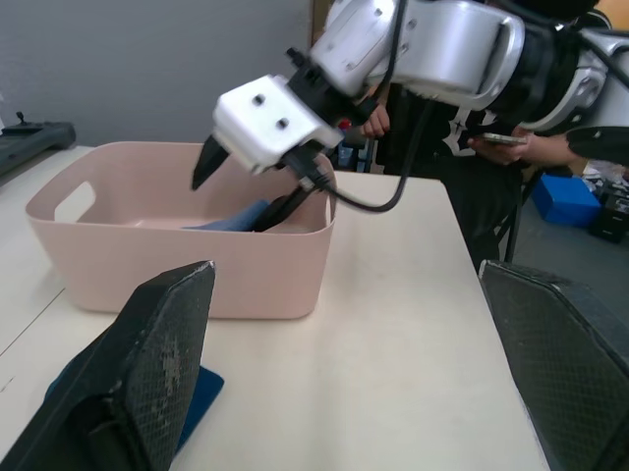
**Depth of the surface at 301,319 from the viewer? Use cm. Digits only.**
34.2

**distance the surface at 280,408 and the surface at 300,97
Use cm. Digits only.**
21.3

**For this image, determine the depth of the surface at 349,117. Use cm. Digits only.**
27.3

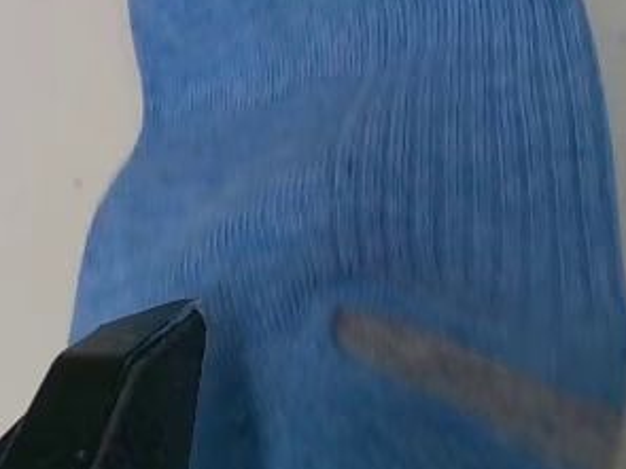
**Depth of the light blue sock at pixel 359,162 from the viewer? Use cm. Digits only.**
10.5

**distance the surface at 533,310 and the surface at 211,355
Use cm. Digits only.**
3.9

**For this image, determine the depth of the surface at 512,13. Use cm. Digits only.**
11.7

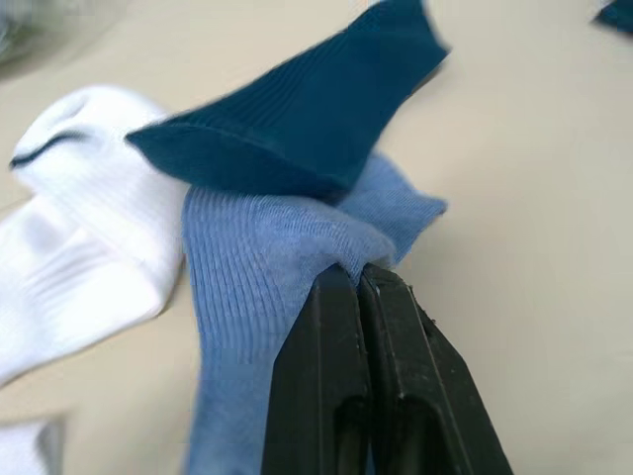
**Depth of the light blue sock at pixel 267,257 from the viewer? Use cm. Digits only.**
11.2

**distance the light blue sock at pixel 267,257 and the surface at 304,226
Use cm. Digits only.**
1.5

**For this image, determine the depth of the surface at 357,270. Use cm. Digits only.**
8.9

